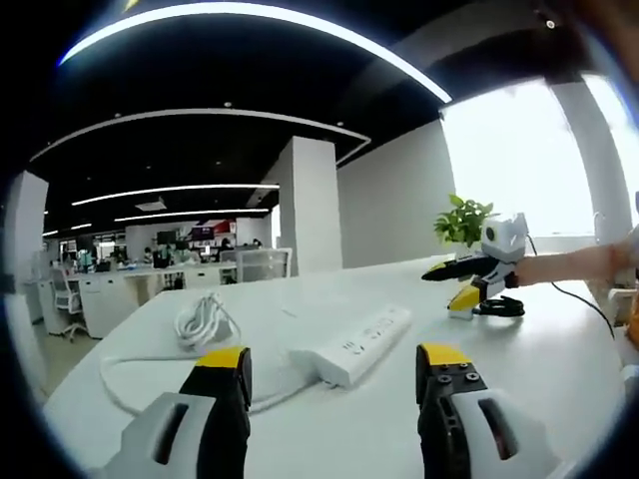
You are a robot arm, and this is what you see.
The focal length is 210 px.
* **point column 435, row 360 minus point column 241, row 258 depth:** -1.35 m
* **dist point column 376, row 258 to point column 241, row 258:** 2.29 m
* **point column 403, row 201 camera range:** 2.78 m
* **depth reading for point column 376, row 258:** 3.26 m
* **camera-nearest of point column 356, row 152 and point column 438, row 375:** point column 438, row 375
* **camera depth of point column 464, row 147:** 1.96 m
